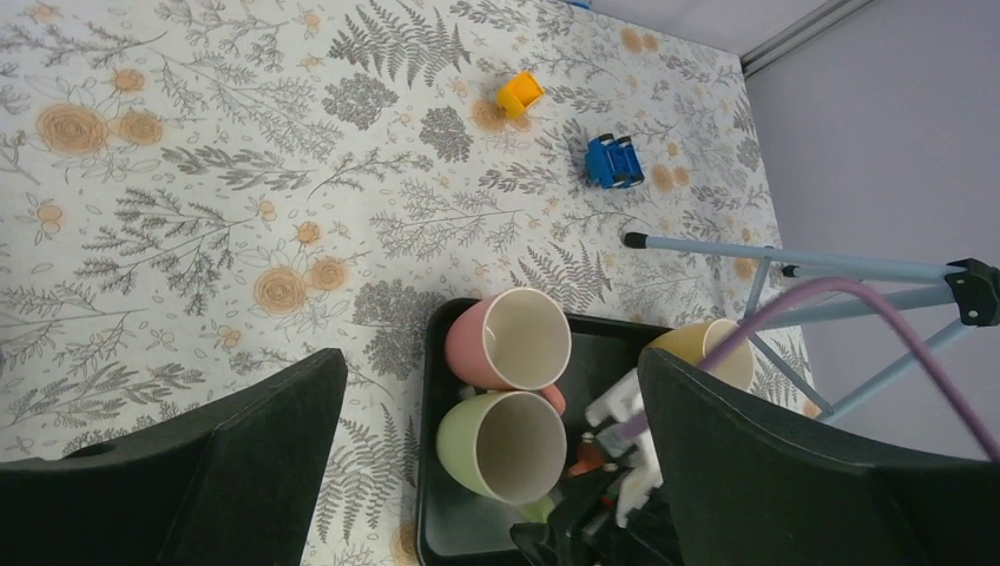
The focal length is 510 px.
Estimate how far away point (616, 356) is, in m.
0.572
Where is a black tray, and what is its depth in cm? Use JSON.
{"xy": [464, 521], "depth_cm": 44.7}
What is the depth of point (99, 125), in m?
0.373
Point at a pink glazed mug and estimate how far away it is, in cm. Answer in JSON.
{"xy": [508, 341], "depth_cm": 46.3}
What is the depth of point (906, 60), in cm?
69.5
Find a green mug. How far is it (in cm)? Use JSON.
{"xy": [501, 430], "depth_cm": 44.5}
